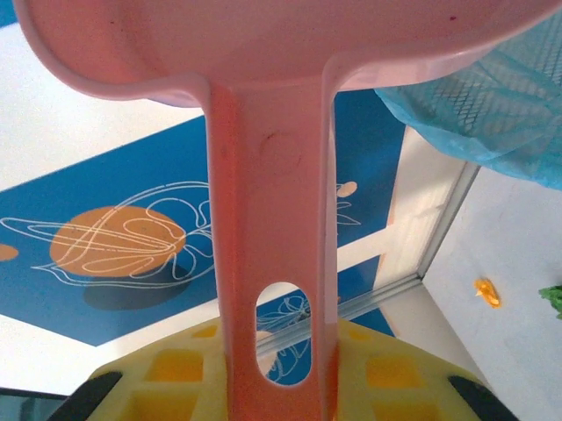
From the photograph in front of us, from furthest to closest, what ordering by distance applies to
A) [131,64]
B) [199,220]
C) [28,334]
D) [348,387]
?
[28,334], [199,220], [131,64], [348,387]

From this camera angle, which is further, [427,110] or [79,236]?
[79,236]

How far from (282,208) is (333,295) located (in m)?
0.02

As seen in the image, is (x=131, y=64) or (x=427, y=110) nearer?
(x=131, y=64)

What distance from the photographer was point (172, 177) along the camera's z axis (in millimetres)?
389

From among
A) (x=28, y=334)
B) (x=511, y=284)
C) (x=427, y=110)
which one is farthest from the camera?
(x=511, y=284)

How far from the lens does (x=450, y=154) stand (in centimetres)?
12.7

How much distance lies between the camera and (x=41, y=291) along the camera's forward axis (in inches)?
18.57

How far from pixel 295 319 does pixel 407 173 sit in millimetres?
567

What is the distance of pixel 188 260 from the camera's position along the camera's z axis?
53.7 centimetres

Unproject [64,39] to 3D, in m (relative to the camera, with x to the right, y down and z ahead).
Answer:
(-0.057, -0.046, 0.091)

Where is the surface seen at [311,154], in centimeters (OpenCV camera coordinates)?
(0.7, -1.2, 7.2)

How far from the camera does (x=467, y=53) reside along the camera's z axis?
6.6cm

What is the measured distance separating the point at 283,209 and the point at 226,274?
0.02 metres

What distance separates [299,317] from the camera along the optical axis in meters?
0.95

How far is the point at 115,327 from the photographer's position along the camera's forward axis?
24.68 inches

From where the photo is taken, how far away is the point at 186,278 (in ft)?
1.89

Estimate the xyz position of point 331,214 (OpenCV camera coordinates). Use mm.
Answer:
(11, 1, 73)

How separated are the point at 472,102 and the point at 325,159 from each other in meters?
0.10

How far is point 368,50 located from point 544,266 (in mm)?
580

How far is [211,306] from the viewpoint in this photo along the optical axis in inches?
27.53

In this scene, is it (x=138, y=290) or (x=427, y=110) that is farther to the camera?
(x=138, y=290)

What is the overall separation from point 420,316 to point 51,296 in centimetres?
89.9
